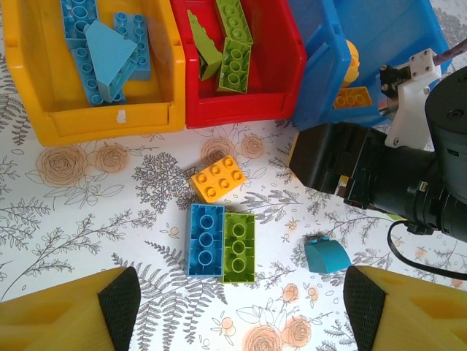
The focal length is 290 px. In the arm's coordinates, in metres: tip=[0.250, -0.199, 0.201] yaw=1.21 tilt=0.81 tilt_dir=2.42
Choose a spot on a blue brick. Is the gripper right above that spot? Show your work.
Blue brick: at (206, 219)
Spot straight below the gripper: (169, 269)
Gap right in the image ≈ 0.029 m
Gap up in the image ≈ 0.044 m
Image right, in the arm's axes = (cos(yaw), sin(yaw)) = (cos(1.21), sin(1.21)) = (0.353, 0.936)
Image up, in the arm's axes = (-sin(yaw), cos(yaw)) = (-0.936, 0.353)
Move = gap right * image right + gap up * image up = 0.029 * (0.353, 0.936) + 0.044 * (-0.936, 0.353) = (-0.031, 0.043) m
Goal = tip + move = (0.250, -0.199) + (-0.031, 0.043) = (0.219, -0.156) m
Distance to move = sqrt((-0.031)^2 + 0.043^2) = 0.053 m
Lined up (within 0.02 m)? 0.053 >= 0.02, so no
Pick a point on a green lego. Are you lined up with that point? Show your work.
Green lego: at (238, 229)
Spot straight below the gripper: (169, 269)
Gap right in the image ≈ 0.063 m
Gap up in the image ≈ 0.035 m
Image right, in the arm's axes = (cos(yaw), sin(yaw)) = (cos(1.21), sin(1.21)) = (0.353, 0.936)
Image up, in the arm's axes = (-sin(yaw), cos(yaw)) = (-0.936, 0.353)
Move = gap right * image right + gap up * image up = 0.063 * (0.353, 0.936) + 0.035 * (-0.936, 0.353) = (-0.011, 0.071) m
Goal = tip + move = (0.250, -0.199) + (-0.011, 0.071) = (0.239, -0.128) m
Distance to move = sqrt((-0.011)^2 + 0.071^2) = 0.072 m
Lined up (within 0.02 m)? 0.072 >= 0.02, so no
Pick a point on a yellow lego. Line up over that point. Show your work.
Yellow lego: at (221, 177)
Spot straight below the gripper: (169, 269)
Gap right in the image ≈ 0.043 m
Gap up in the image ≈ 0.086 m
Image right, in the arm's axes = (cos(yaw), sin(yaw)) = (cos(1.21), sin(1.21)) = (0.353, 0.936)
Image up, in the arm's axes = (-sin(yaw), cos(yaw)) = (-0.936, 0.353)
Move = gap right * image right + gap up * image up = 0.043 * (0.353, 0.936) + 0.086 * (-0.936, 0.353) = (-0.065, 0.071) m
Goal = tip + move = (0.250, -0.199) + (-0.065, 0.071) = (0.185, -0.128) m
Distance to move = sqrt((-0.065)^2 + 0.071^2) = 0.096 m
Already lined up (within 0.02 m)? 0.096 >= 0.02, so no
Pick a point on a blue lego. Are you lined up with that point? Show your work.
Blue lego: at (114, 53)
Spot straight below the gripper: (169, 269)
Gap right in the image ≈ -0.063 m
Gap up in the image ≈ 0.171 m
Image right, in the arm's axes = (cos(yaw), sin(yaw)) = (cos(1.21), sin(1.21)) = (0.353, 0.936)
Image up, in the arm's axes = (-sin(yaw), cos(yaw)) = (-0.936, 0.353)
Move = gap right * image right + gap up * image up = -0.063 * (0.353, 0.936) + 0.171 * (-0.936, 0.353) = (-0.182, 0.001) m
Goal = tip + move = (0.250, -0.199) + (-0.182, 0.001) = (0.068, -0.198) m
Distance to move = sqrt((-0.182)^2 + 0.001^2) = 0.182 m
Lined up (within 0.02 m)? 0.182 >= 0.02, so no
